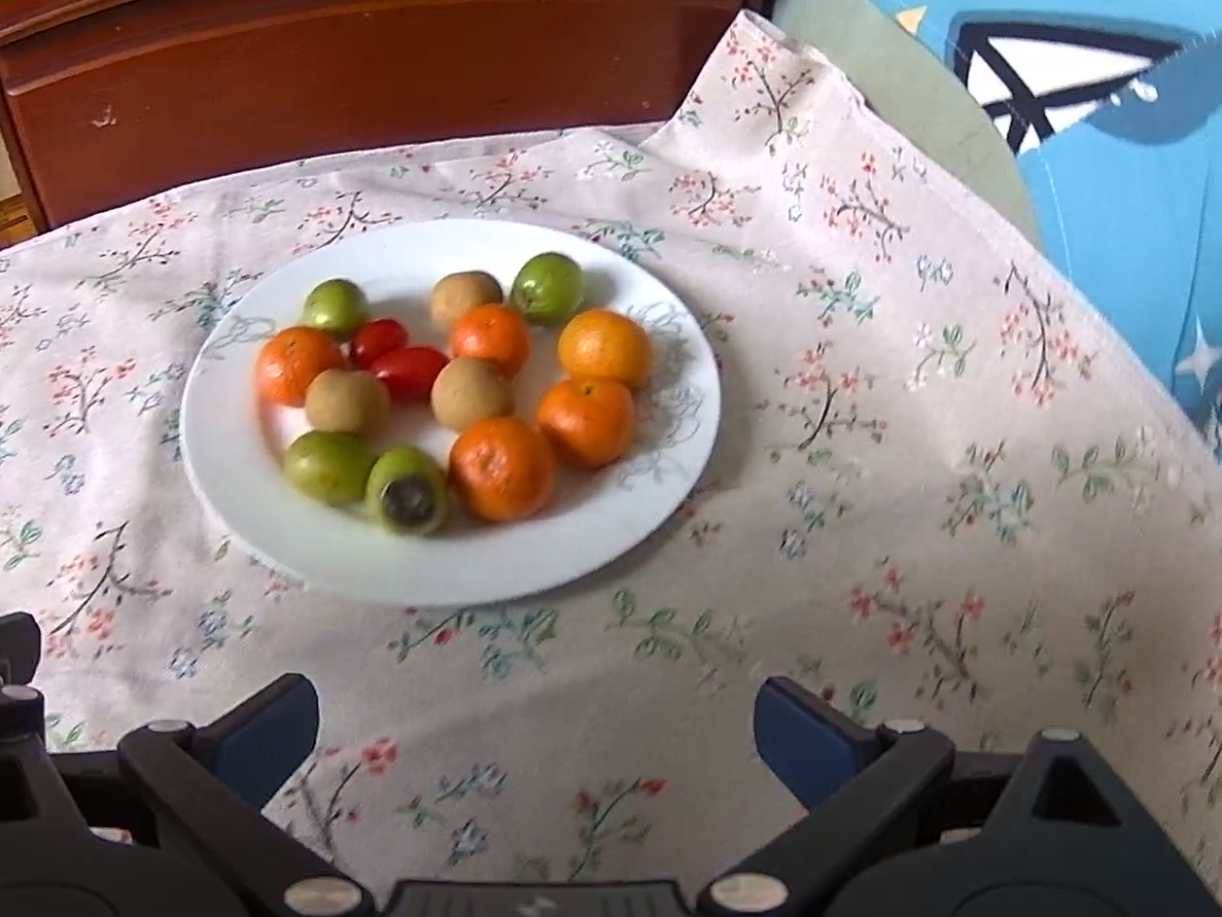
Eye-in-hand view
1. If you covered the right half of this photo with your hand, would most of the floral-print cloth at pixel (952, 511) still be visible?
No
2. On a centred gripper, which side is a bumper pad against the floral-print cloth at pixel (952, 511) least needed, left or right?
Left
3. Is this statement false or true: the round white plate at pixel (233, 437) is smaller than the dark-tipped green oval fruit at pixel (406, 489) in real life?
False
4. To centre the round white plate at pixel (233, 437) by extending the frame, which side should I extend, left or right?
Left
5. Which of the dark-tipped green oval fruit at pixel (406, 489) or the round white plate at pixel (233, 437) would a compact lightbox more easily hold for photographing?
The dark-tipped green oval fruit
